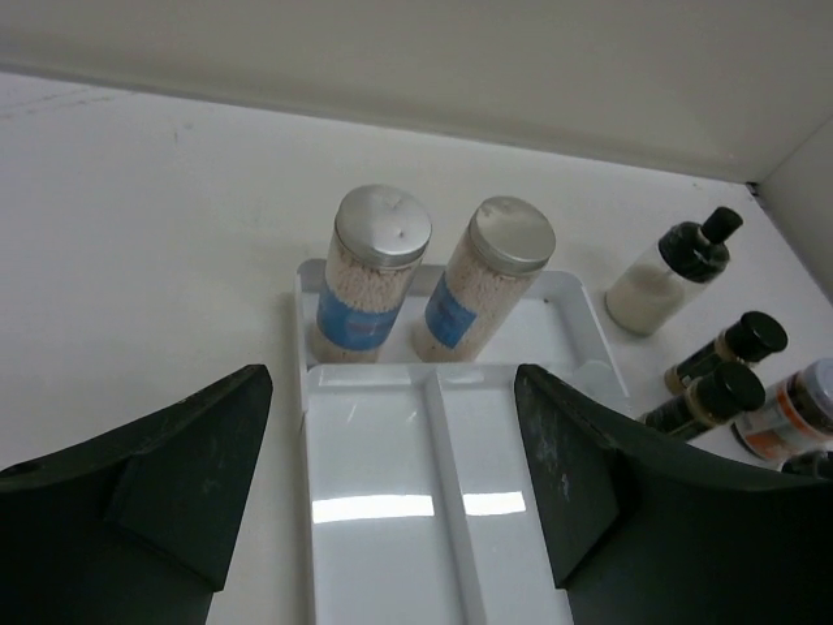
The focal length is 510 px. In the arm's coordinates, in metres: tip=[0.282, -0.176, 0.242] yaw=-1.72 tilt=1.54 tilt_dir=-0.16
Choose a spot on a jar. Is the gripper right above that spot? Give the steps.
Jar: at (383, 224)
Going straight down, the gripper lands at: (297, 555)
Offset right in the image ~ 0.013 m
Offset up in the image ~ 0.151 m
Image right, in the arm's axes = (cos(yaw), sin(yaw)) = (cos(-1.72), sin(-1.72)) = (-0.149, -0.989)
Image up, in the arm's axes = (-sin(yaw), cos(yaw)) = (0.989, -0.149)
Move = offset right * image right + offset up * image up = 0.013 * (-0.149, -0.989) + 0.151 * (0.989, -0.149) = (0.147, -0.035) m
New position = tip + move = (0.282, -0.176) + (0.147, -0.035) = (0.429, -0.211) m
Length of the move = sqrt(0.147**2 + (-0.035)**2) = 0.151 m
Lined up (within 0.02 m)? 0.151 >= 0.02, so no
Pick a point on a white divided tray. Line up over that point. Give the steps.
White divided tray: at (426, 534)
Going straight down, the gripper lands at: (297, 555)
Offset right in the image ~ 0.086 m
Offset up in the image ~ 0.019 m
Image right, in the arm's axes = (cos(yaw), sin(yaw)) = (cos(-1.72), sin(-1.72)) = (-0.149, -0.989)
Image up, in the arm's axes = (-sin(yaw), cos(yaw)) = (0.989, -0.149)
Move = offset right * image right + offset up * image up = 0.086 * (-0.149, -0.989) + 0.019 * (0.989, -0.149) = (0.006, -0.088) m
New position = tip + move = (0.282, -0.176) + (0.006, -0.088) = (0.288, -0.264) m
Length of the move = sqrt(0.006**2 + (-0.088)**2) = 0.088 m
Already lined up (within 0.02 m)? 0.088 >= 0.02, so no
